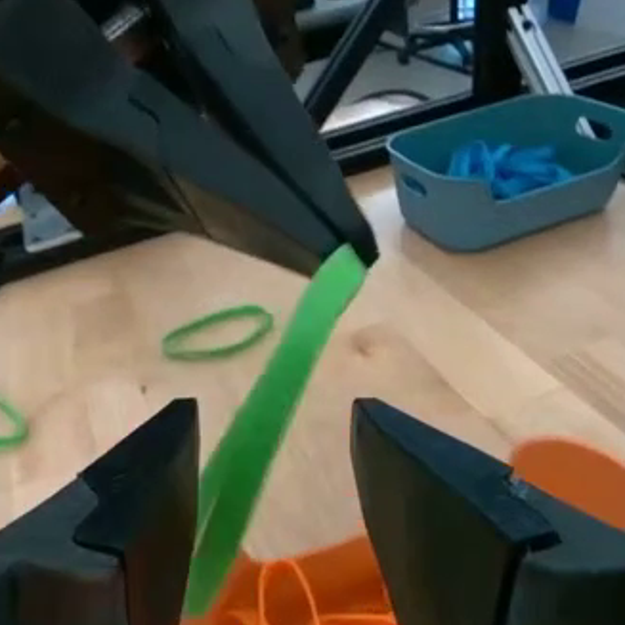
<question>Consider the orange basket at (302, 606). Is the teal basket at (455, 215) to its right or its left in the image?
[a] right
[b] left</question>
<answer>a</answer>
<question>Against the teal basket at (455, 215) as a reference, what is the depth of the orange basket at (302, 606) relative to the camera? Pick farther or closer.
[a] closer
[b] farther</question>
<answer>a</answer>
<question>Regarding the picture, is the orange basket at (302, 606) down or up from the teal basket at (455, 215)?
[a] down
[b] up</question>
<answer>a</answer>
